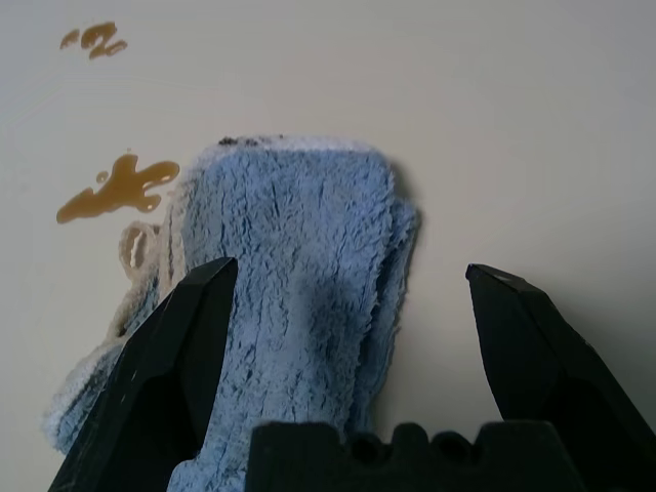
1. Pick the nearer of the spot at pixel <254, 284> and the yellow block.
I don't see the yellow block anywhere in the frame.
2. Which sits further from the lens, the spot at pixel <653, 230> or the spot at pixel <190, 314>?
The spot at pixel <653, 230> is more distant.
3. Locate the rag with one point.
<296, 308>
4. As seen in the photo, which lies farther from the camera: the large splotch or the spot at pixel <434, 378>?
The large splotch sits farther back.
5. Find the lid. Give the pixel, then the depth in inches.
I can't spot any lid.
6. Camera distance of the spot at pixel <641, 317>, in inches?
Depth: 5.3 in.
